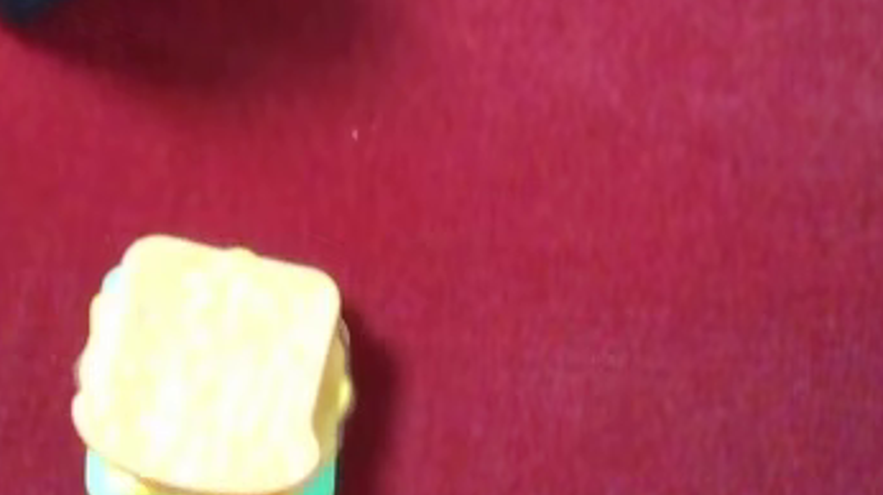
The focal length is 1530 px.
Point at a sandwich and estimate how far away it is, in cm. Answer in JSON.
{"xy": [215, 391], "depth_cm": 32.0}
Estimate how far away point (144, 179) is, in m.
0.368
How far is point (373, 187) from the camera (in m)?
0.367
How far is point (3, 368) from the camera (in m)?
0.352
